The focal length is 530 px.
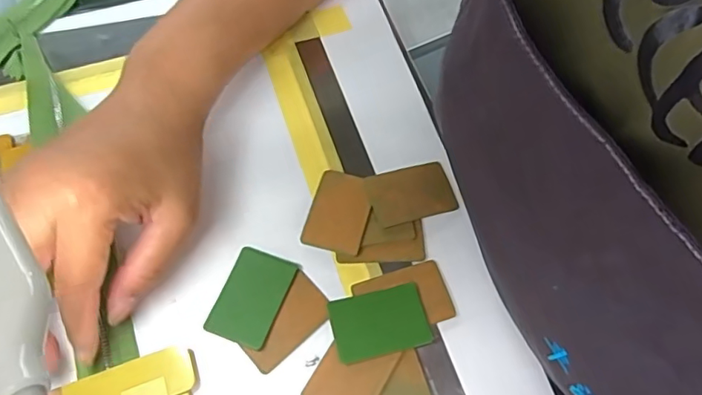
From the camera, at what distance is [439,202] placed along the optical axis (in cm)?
32.2

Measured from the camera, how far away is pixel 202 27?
0.301 meters

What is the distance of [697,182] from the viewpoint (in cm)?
17.5

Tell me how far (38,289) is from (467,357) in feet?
0.711

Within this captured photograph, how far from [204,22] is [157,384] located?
0.199 m

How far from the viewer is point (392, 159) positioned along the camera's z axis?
1.095ft

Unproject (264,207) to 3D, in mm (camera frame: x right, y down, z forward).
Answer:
(-53, 6, 323)

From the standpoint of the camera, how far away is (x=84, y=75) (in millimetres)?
361

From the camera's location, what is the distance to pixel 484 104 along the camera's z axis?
22.0 centimetres

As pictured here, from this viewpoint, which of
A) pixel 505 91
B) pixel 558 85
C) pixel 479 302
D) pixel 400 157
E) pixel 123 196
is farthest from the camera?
pixel 400 157

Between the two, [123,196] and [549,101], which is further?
[123,196]

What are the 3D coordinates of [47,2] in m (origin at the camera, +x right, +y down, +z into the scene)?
(-0.221, -0.142, 0.383)

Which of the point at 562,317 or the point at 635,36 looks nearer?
the point at 635,36

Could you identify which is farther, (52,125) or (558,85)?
(52,125)

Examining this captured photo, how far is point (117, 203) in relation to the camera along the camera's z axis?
0.795 ft

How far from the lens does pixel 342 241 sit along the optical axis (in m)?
0.309

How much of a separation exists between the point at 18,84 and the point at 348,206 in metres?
0.240

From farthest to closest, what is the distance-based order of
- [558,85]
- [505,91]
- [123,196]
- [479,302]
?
[479,302] → [123,196] → [505,91] → [558,85]

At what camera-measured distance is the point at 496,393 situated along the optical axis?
0.278 m

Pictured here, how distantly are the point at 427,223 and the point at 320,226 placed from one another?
65 millimetres

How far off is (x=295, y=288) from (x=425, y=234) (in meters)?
0.083

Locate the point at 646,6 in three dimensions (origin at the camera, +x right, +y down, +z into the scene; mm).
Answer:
(103, -66, 183)

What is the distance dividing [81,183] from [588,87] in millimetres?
215
